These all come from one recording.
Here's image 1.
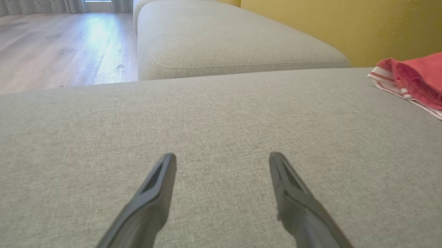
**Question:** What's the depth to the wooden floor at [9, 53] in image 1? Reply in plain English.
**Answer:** The wooden floor at [9, 53] in image 1 sits 1.57 m from the camera.

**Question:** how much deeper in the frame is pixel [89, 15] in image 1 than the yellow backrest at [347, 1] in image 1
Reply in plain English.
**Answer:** The range offset of pixel [89, 15] in image 1 beyond the yellow backrest at [347, 1] in image 1 is 2.21 m.

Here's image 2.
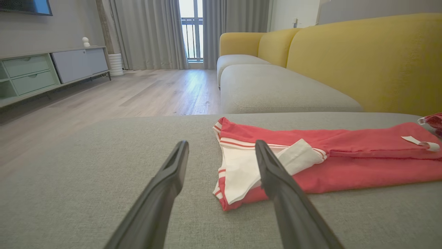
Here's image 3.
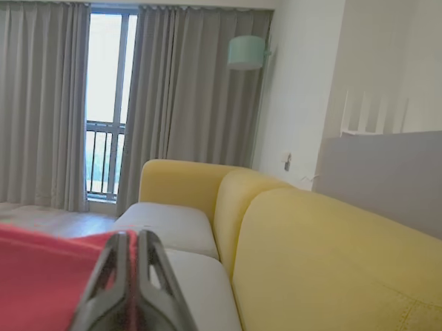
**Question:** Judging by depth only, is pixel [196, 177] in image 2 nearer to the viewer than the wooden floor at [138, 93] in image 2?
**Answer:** Yes

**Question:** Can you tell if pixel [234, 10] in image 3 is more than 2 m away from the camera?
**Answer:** Yes

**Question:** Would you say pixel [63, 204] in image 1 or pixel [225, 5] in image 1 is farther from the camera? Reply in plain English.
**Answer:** Of the pair pixel [63, 204] in image 1 and pixel [225, 5] in image 1, the one farther out is pixel [225, 5] in image 1.

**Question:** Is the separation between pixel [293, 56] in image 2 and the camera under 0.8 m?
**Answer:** No

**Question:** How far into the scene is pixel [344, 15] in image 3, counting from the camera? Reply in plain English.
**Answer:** The camera sees pixel [344, 15] in image 3 at a depth of 1.73 m.

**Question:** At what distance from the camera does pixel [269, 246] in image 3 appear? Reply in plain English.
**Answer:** The distance between the lens and pixel [269, 246] in image 3 is 0.99 m.

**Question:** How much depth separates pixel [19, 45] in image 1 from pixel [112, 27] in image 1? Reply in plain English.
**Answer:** Relative to pixel [19, 45] in image 1, pixel [112, 27] in image 1 is further back by 0.66 m.

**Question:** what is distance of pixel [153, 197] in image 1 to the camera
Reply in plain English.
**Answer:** The range from the camera to pixel [153, 197] in image 1 is 0.07 m.

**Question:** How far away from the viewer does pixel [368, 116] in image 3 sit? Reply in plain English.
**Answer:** From where the picture was taken, pixel [368, 116] in image 3 is about 1.68 m away.

